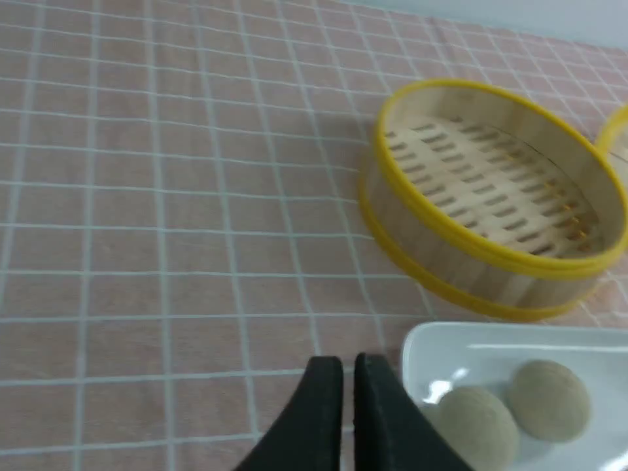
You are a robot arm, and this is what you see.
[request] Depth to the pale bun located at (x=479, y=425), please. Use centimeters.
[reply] 34.0
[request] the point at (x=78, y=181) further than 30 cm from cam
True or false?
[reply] True.
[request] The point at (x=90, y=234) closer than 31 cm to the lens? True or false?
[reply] False.
